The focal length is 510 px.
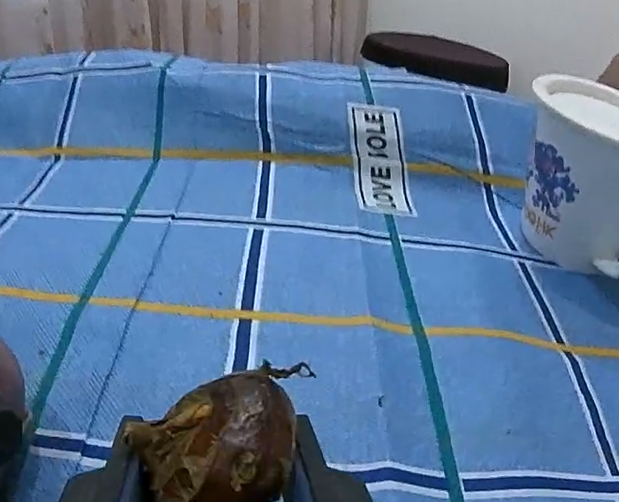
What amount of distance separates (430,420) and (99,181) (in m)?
0.25

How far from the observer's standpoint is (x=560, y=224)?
10.92 inches

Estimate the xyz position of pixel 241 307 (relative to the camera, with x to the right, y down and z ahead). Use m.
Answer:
(-0.030, 0.025, 0.222)

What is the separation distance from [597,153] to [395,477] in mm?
198

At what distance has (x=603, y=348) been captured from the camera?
22.6 centimetres

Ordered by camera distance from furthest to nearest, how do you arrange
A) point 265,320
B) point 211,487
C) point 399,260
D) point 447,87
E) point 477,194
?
1. point 447,87
2. point 477,194
3. point 399,260
4. point 265,320
5. point 211,487

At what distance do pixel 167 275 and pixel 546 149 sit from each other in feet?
0.72

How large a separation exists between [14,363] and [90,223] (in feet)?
0.50

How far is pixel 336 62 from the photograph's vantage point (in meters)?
2.27

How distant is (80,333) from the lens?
0.20 m

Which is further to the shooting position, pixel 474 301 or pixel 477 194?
pixel 477 194

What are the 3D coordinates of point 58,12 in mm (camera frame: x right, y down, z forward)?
(-620, -649, 1121)

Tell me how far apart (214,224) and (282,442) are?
0.20m

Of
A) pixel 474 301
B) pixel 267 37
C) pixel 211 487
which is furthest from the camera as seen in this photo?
pixel 267 37

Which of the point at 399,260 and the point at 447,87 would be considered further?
the point at 447,87

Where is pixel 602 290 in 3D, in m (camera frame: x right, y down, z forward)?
(0.176, 0.019, 0.267)

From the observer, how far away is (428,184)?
341mm

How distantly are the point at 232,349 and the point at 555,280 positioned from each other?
19.0cm

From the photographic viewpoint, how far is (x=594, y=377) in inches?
8.16

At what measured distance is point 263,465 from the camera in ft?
0.29

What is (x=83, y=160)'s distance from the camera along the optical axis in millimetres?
339

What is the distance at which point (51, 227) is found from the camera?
26.5 cm

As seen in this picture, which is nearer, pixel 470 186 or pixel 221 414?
pixel 221 414
